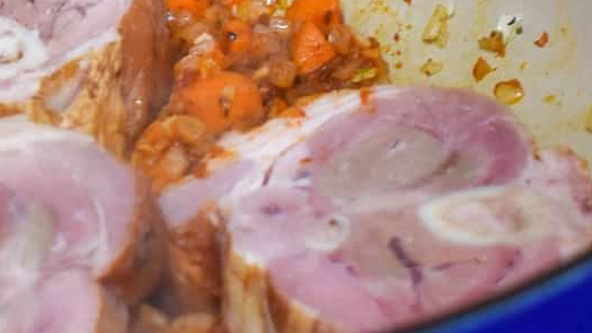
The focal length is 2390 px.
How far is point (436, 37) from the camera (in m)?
0.513
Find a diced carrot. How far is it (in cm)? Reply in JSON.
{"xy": [222, 101], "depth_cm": 49.5}
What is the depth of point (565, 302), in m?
0.338
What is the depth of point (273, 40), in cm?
51.4
